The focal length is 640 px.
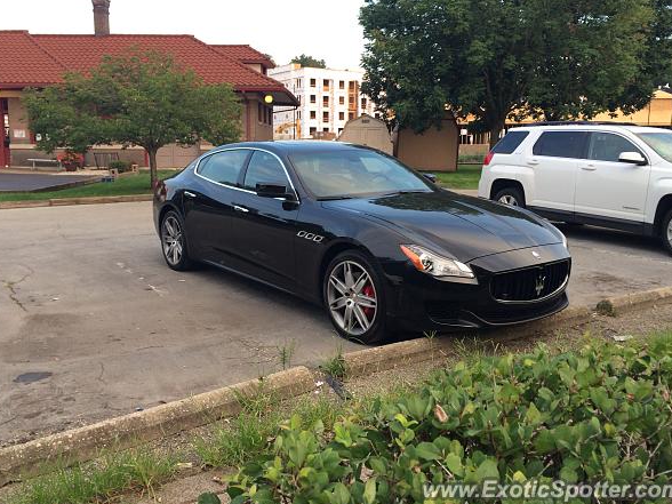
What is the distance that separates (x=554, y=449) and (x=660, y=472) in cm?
29

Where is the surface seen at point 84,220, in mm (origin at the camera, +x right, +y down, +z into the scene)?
(-5071, -644, 12740)

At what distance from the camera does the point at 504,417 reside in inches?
76.8

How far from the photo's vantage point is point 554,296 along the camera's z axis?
16.5 feet

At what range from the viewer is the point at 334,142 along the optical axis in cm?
681

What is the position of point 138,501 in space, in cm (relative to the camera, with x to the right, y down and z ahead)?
(-85, 107, 274)

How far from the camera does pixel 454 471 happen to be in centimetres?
160

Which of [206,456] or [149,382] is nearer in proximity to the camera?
[206,456]

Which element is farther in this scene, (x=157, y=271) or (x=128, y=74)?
(x=128, y=74)

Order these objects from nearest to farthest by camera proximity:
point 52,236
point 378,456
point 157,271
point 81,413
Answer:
point 378,456 < point 81,413 < point 157,271 < point 52,236

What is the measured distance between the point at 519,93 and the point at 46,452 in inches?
1156

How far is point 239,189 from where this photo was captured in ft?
21.2

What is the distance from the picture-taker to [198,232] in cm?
705

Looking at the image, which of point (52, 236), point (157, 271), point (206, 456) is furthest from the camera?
point (52, 236)

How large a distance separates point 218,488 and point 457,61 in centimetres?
2772

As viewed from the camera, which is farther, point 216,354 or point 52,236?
point 52,236

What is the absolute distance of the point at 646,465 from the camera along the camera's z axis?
1.68 metres

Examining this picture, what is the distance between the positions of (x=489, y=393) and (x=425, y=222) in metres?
3.00

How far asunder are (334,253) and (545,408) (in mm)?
3338

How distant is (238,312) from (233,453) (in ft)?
9.65

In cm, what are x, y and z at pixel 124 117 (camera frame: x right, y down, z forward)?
(-584, -372, 1743)

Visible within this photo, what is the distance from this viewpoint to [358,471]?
1743 mm

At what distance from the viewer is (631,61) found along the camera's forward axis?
27245 millimetres
